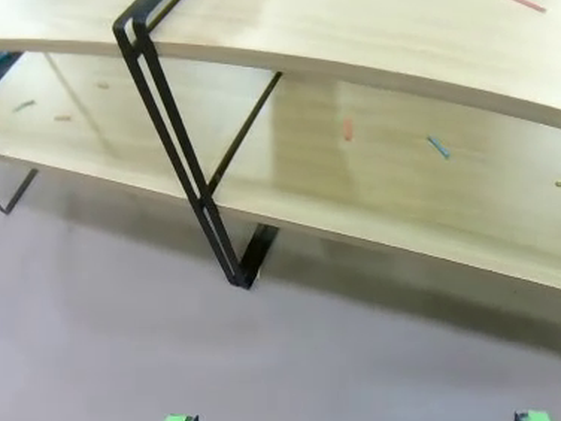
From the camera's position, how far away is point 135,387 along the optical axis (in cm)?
56.7

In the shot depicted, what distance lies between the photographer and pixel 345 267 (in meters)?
0.612

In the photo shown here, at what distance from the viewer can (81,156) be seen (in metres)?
0.560

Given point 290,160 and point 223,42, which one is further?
point 290,160

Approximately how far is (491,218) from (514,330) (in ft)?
0.569

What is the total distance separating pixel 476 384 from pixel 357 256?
0.659 feet

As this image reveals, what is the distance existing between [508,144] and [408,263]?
0.617 ft

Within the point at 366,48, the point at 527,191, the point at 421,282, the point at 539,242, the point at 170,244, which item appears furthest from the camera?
the point at 170,244

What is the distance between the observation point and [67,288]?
658 mm

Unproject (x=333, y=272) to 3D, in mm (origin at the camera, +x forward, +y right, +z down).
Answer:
(611, 60, 70)

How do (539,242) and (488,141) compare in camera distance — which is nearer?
(539,242)

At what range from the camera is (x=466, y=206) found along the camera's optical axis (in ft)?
1.462

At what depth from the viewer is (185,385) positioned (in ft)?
1.835

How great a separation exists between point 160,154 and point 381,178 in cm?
22.2

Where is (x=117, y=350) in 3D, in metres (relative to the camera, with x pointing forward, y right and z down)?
(0.597, -0.194, 0.157)

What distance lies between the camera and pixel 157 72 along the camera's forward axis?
0.369m

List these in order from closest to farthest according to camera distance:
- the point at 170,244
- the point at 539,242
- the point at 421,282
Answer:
the point at 539,242 → the point at 421,282 → the point at 170,244

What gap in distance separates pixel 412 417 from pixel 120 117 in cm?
44.9

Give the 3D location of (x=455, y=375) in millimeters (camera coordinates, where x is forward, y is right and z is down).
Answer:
(517, 180, 169)

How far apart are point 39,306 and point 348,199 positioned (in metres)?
0.436

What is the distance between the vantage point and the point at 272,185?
49.1 cm

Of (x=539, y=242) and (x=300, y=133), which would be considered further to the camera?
(x=300, y=133)

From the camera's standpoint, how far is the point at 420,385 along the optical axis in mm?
518
